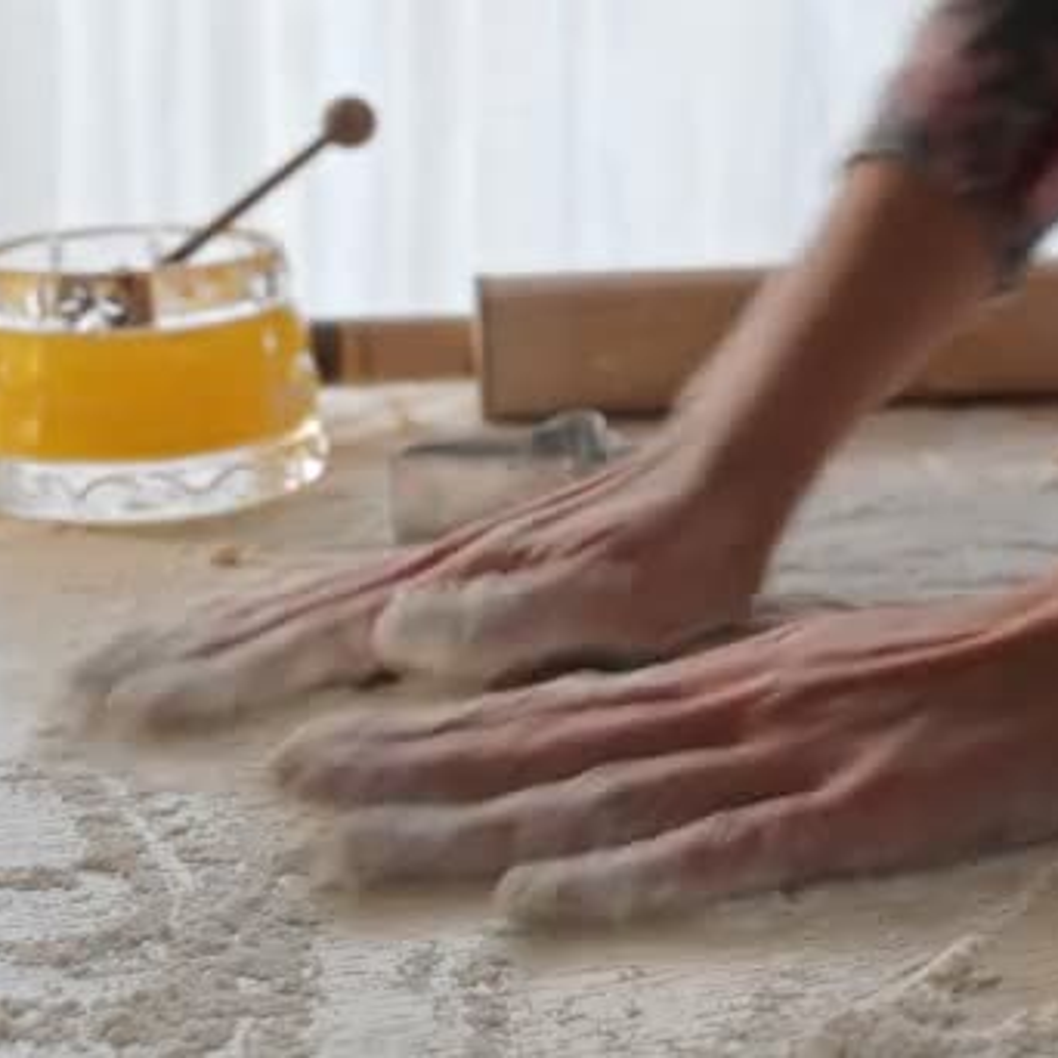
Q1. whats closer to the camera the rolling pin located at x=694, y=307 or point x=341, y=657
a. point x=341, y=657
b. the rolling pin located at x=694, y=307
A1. a.

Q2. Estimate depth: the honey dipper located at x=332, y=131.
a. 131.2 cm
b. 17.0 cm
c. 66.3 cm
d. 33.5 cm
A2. a.

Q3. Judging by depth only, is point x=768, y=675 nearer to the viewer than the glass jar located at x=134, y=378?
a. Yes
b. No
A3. a.

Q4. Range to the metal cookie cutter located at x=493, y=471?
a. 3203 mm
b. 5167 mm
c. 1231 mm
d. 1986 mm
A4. c.

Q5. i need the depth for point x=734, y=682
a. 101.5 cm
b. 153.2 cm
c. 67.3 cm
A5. a.

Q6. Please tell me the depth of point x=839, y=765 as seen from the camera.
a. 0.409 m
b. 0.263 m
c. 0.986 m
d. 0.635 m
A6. c.

